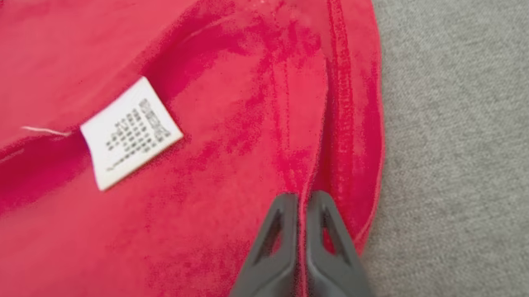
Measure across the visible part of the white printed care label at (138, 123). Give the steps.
Physical size ≈ 3.2 cm
Endpoints: (92, 157), (163, 106)
Size in the image = √((163 - 92)² + (157 - 106)²) = 87 px
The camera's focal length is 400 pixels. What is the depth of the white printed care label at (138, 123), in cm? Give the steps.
Depth = focal length · physical size / size in the image = 400 · 3.2 / 87 = 14.7 cm
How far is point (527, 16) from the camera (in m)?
0.138
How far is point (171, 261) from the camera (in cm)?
12.0
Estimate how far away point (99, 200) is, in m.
0.136
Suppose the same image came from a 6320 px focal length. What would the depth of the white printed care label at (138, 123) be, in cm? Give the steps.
Depth = focal length · physical size / size in the image = 6320 · 3.2 / 87 = 232.5 cm
